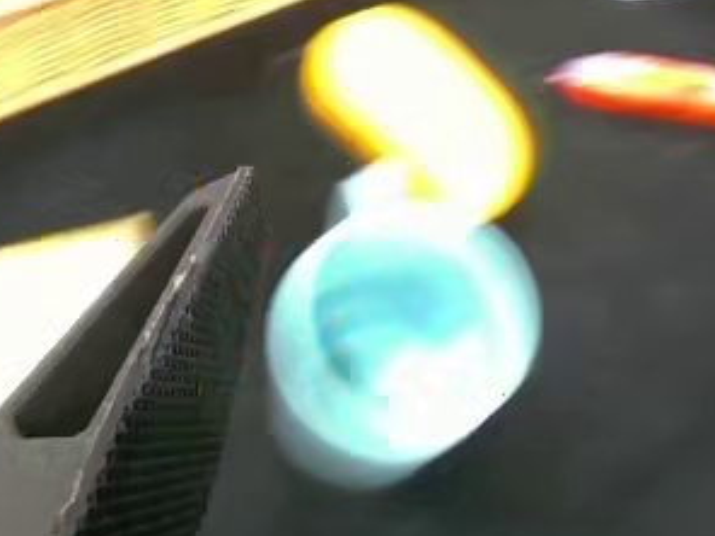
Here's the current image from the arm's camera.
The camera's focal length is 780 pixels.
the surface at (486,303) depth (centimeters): 28
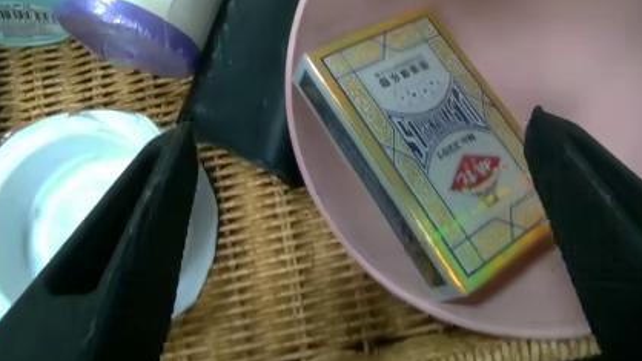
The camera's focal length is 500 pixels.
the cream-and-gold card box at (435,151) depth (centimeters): 17
